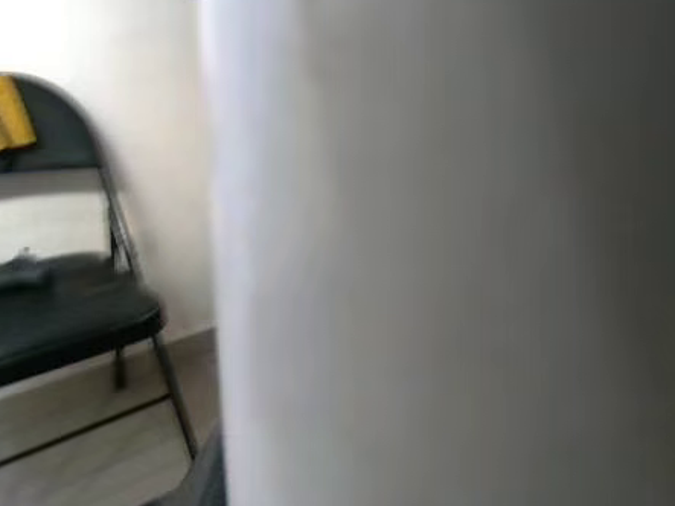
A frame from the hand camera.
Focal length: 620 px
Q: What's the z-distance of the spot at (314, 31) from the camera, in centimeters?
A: 3.9 centimeters
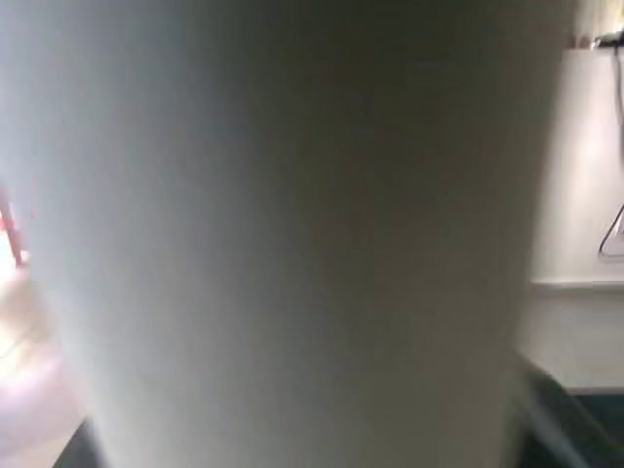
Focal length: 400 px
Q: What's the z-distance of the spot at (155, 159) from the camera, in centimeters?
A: 4.3 centimeters
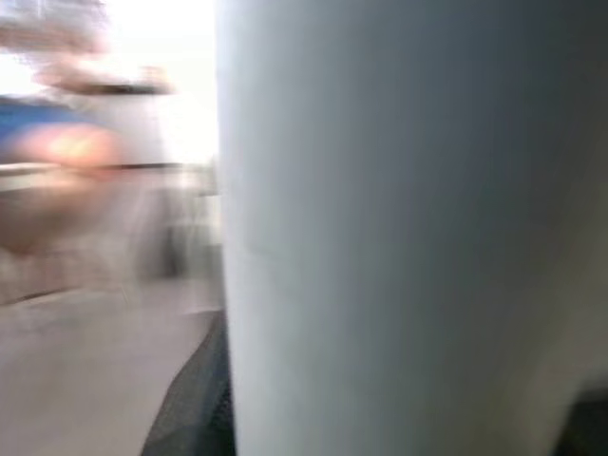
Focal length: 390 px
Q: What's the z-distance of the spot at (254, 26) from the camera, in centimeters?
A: 4.9 centimeters
